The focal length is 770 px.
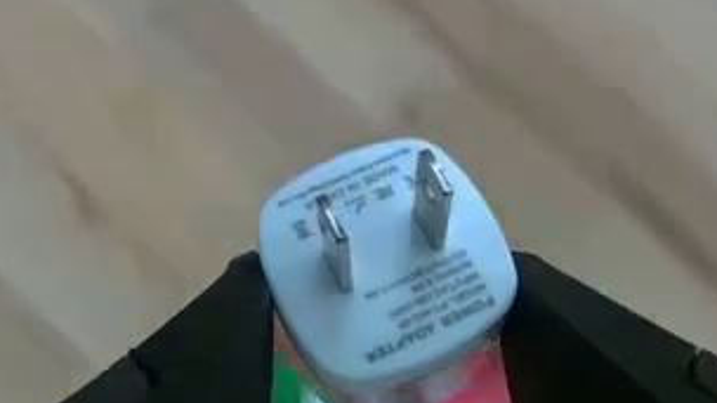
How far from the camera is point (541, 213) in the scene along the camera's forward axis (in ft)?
0.821

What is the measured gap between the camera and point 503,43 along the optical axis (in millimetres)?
245

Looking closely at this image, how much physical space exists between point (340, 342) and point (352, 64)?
170 millimetres

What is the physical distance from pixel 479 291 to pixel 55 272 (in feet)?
0.725

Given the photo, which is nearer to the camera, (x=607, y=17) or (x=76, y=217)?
(x=607, y=17)

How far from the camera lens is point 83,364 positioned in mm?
281

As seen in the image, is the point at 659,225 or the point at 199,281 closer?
the point at 659,225

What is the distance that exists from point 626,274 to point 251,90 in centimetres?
13.6

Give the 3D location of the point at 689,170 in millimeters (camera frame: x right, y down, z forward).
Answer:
(103, -10, 242)

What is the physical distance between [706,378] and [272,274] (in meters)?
0.051

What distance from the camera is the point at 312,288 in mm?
98

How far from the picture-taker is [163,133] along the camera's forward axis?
0.265m

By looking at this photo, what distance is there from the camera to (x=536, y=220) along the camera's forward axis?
25.1 centimetres

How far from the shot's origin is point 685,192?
24.3cm

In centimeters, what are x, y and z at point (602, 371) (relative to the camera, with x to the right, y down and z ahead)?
(2.3, 1.6, 7.4)

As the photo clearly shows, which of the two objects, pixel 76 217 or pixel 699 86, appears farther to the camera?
pixel 76 217

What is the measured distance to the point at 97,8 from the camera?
10.35 inches

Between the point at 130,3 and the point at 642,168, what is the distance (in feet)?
0.586

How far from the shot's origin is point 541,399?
0.298ft

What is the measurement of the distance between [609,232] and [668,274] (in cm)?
2.2

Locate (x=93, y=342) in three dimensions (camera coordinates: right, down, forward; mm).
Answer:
(-97, 51, 279)
